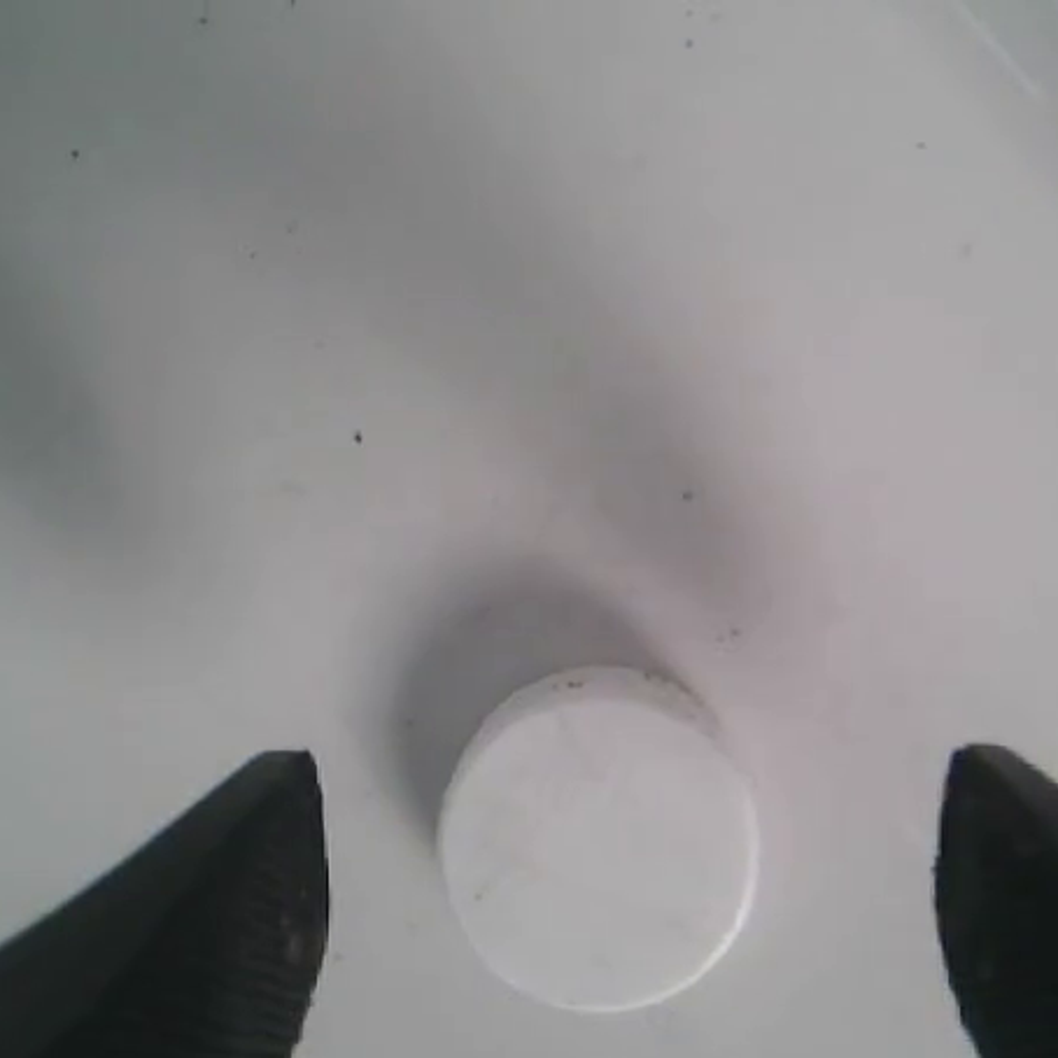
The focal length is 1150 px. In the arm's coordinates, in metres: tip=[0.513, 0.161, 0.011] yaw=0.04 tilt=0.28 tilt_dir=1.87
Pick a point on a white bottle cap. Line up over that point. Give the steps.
White bottle cap: pixel (597, 816)
Going straight down, the gripper lands at: (649, 751)
Offset right in the image: about -0.006 m
Offset up in the image: about -0.009 m
Image right, in the arm's axes = (cos(yaw), sin(yaw)) = (cos(0.04), sin(0.04)) = (0.999, 0.040)
Image up, in the arm's axes = (-sin(yaw), cos(yaw)) = (-0.040, 0.999)
Move = offset right * image right + offset up * image up = -0.006 * (0.999, 0.040) + (-0.009) * (-0.040, 0.999) = (-0.006, -0.009) m
Goal = tip + move = (0.513, 0.161) + (-0.006, -0.009) = (0.507, 0.152) m
Length of the move = sqrt((-0.006)^2 + (-0.009)^2) = 0.011 m
Lined up before moving (within 0.02 m)? 0.011 < 0.02, so yes
